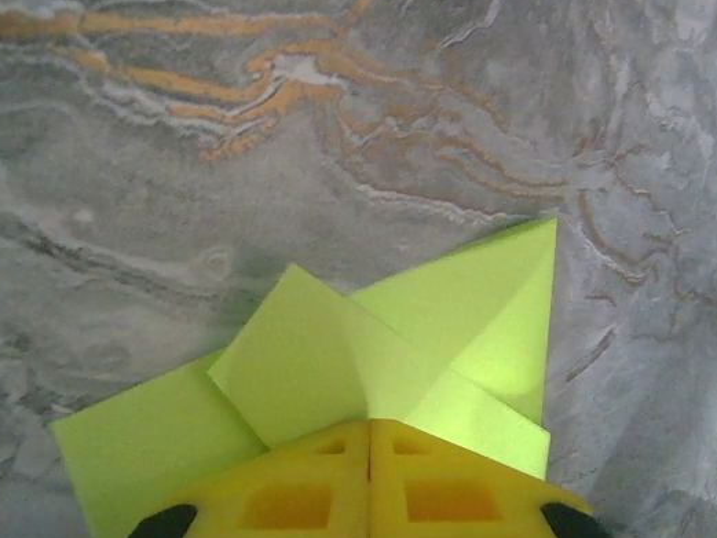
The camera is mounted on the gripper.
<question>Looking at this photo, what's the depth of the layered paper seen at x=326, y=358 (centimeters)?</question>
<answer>8.2 centimeters</answer>
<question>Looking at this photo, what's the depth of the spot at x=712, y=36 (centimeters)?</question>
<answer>14.3 centimeters</answer>
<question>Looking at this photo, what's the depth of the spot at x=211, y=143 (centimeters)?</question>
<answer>6.5 centimeters</answer>
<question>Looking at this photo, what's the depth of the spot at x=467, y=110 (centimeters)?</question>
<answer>9.1 centimeters</answer>
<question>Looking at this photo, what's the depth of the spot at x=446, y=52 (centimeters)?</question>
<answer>8.4 centimeters</answer>
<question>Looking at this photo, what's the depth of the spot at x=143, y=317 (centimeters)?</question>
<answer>6.5 centimeters</answer>
